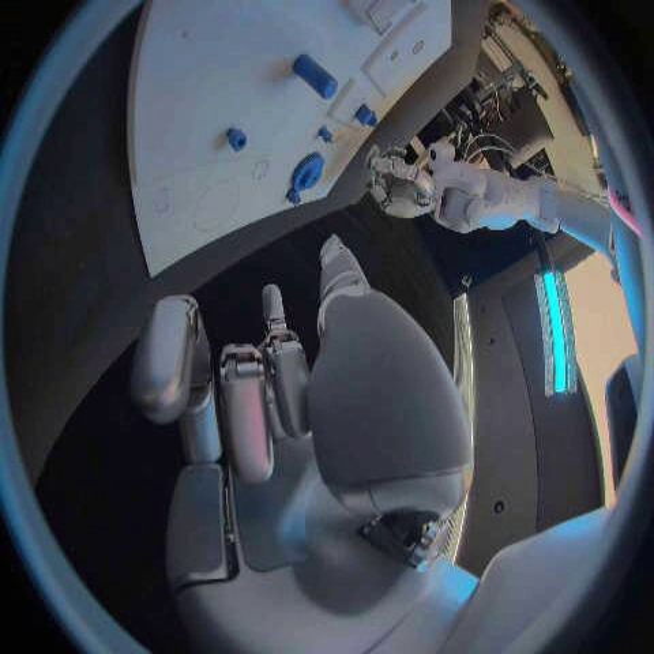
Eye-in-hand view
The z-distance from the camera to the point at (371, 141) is 0.314m.
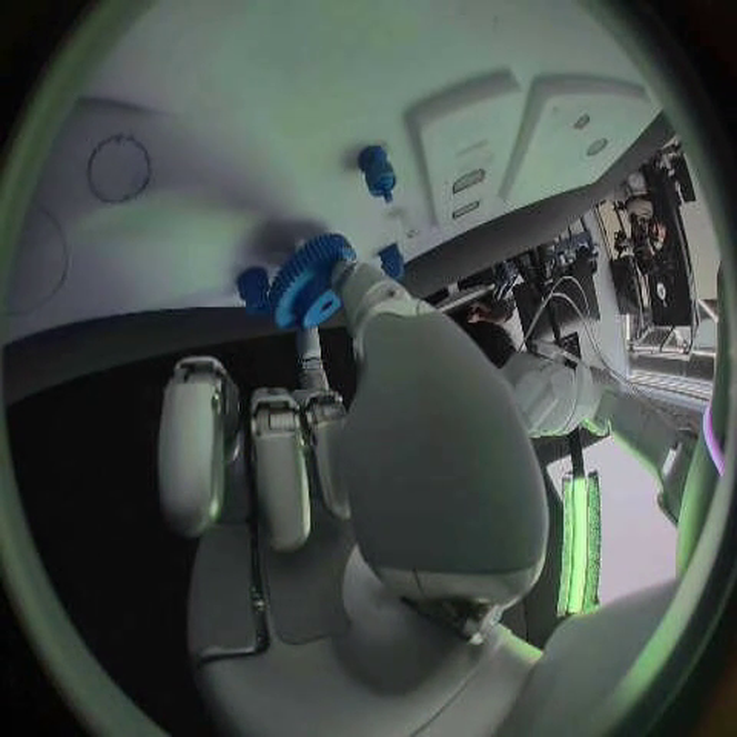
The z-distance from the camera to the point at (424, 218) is 0.154m.
